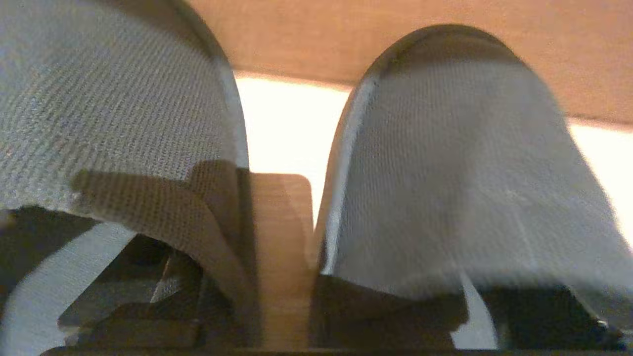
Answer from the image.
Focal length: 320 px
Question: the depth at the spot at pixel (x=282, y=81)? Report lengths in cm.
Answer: 15.5

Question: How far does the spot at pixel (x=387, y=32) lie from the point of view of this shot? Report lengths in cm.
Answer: 17.4

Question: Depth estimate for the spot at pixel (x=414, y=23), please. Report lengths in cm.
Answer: 17.9

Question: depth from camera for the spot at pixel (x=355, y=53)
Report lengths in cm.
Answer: 16.7

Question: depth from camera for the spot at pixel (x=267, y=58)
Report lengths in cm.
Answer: 15.7

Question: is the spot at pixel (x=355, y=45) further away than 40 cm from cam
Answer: No

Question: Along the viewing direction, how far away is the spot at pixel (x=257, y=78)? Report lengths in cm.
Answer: 15.3

